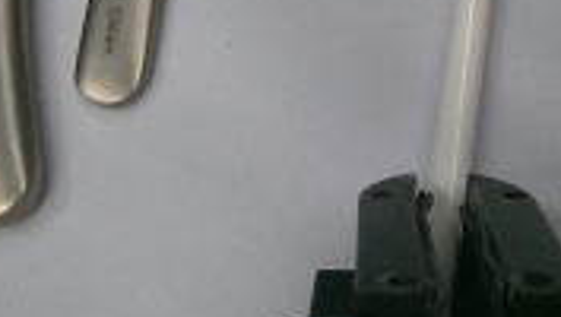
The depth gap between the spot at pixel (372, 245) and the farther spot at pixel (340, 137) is 3.8 centimeters.
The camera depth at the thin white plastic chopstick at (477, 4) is 12.0 centimeters.
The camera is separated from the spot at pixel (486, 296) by 7.5 centimeters.
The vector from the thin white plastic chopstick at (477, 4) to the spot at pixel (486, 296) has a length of 6.4 centimeters.
